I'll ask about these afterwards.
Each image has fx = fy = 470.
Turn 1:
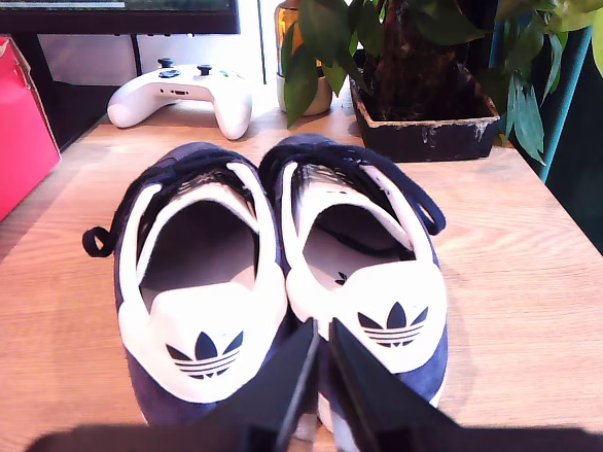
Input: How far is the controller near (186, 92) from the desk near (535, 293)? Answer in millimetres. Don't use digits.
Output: three hundred ninety-three millimetres
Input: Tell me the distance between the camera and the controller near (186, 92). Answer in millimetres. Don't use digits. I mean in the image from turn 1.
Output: five hundred nine millimetres
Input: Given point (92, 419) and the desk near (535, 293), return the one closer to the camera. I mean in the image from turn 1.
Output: point (92, 419)
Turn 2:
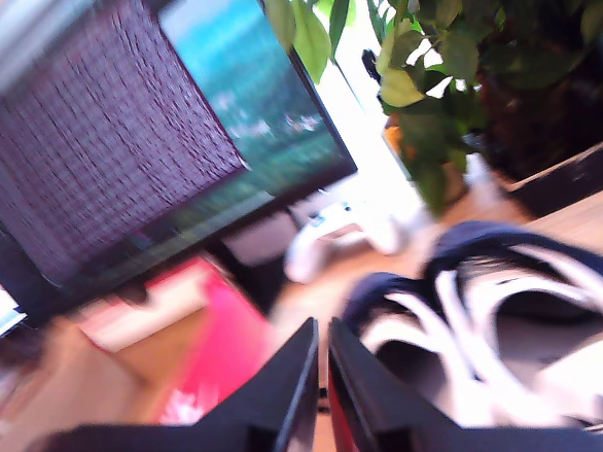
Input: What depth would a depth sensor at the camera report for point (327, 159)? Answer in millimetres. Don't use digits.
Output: four hundred sixty-nine millimetres
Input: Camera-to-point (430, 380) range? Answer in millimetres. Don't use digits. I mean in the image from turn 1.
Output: one hundred ninety-eight millimetres
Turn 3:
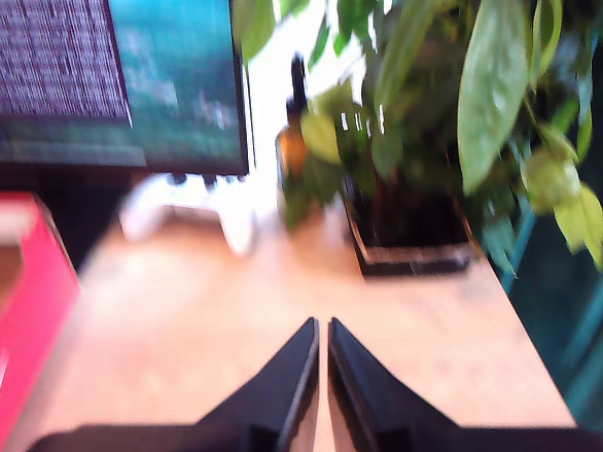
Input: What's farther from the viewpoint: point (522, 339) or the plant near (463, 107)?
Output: point (522, 339)
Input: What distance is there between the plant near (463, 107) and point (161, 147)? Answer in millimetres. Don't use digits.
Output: two hundred seventy-seven millimetres
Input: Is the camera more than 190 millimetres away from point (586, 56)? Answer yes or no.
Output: yes
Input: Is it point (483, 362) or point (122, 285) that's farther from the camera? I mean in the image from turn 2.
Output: point (122, 285)
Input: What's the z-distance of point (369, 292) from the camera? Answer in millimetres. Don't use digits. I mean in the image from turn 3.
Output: four hundred ninety-six millimetres
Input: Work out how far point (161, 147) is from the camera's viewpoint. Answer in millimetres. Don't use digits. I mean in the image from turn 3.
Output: four hundred forty-eight millimetres
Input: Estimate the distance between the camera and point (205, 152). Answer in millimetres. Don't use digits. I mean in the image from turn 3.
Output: four hundred forty-eight millimetres
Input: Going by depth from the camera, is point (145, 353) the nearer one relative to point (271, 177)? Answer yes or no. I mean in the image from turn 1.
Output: yes
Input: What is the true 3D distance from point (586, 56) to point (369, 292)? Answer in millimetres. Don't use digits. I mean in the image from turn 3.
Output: two hundred eighty-seven millimetres
